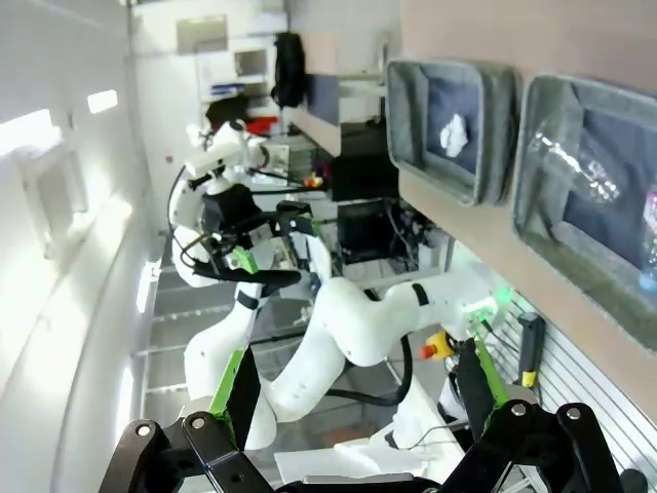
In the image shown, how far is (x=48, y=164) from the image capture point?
85.01 inches

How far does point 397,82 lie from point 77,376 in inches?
103.86

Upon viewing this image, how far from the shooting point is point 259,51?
17.185 feet

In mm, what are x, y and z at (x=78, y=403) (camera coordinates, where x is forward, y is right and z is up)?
(2019, -1679, -991)

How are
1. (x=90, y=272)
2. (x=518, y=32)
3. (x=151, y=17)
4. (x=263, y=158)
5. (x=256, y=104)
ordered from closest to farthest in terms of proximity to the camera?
(x=518, y=32) → (x=263, y=158) → (x=90, y=272) → (x=151, y=17) → (x=256, y=104)

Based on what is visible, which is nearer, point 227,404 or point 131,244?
point 227,404

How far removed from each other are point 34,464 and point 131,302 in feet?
8.35

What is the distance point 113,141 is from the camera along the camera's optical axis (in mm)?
3746

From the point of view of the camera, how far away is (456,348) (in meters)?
1.00

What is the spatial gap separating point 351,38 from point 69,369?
3658 mm

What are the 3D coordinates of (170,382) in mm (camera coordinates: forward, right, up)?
(3261, -1490, -1205)

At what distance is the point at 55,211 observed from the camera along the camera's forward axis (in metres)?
2.24

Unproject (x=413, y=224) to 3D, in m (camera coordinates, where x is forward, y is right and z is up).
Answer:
(2.752, 0.643, 0.239)

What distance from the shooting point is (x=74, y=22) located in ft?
8.10

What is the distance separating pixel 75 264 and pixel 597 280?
10.149 ft

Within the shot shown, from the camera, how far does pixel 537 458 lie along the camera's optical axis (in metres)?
0.08

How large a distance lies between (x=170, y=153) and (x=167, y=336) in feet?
9.97

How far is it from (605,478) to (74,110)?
3731 mm

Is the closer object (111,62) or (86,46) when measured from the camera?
(86,46)

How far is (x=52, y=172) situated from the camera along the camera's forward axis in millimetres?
2225

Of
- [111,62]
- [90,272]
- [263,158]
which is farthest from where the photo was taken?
[111,62]

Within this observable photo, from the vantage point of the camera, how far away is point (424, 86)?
0.69 m

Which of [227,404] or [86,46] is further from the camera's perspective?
[86,46]
